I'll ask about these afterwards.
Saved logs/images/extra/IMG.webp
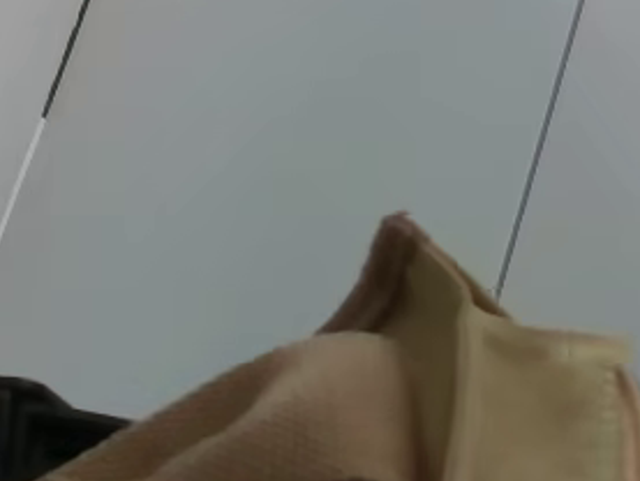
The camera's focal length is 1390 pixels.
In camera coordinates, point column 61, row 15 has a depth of 104 cm.
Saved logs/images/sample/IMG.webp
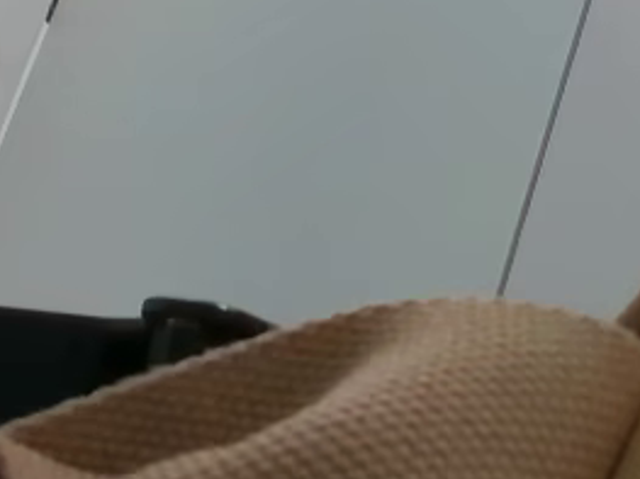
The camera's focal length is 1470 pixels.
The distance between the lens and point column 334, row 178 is 82 cm.
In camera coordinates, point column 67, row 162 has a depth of 95 cm.
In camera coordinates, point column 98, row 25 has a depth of 98 cm.
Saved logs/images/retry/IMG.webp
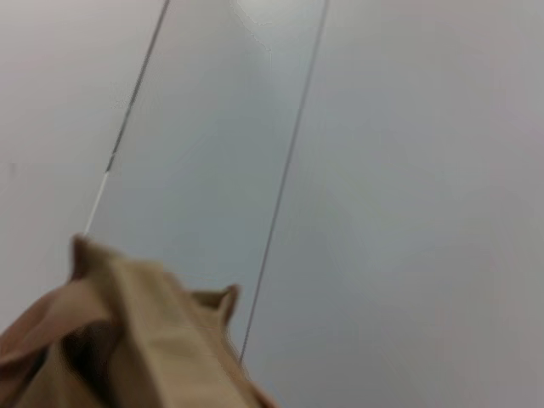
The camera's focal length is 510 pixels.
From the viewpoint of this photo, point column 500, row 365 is 53 cm away.
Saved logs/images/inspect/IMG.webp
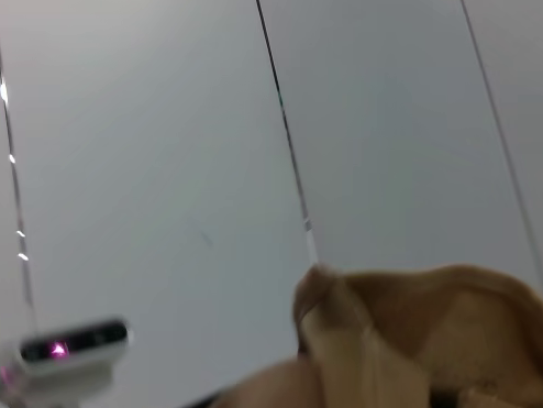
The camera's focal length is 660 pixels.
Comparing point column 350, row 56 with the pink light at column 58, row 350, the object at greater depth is point column 350, row 56.
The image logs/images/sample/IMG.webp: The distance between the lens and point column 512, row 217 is 74 cm.
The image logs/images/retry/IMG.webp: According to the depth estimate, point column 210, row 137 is 89 cm from the camera.
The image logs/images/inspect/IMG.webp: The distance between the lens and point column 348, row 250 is 95 cm.
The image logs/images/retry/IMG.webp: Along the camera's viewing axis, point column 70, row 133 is 93 cm out.
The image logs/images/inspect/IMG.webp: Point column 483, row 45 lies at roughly 70 cm from the camera.
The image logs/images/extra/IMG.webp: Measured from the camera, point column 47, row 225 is 98 cm away.
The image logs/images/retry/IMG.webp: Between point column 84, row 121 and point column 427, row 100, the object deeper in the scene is point column 84, row 121.
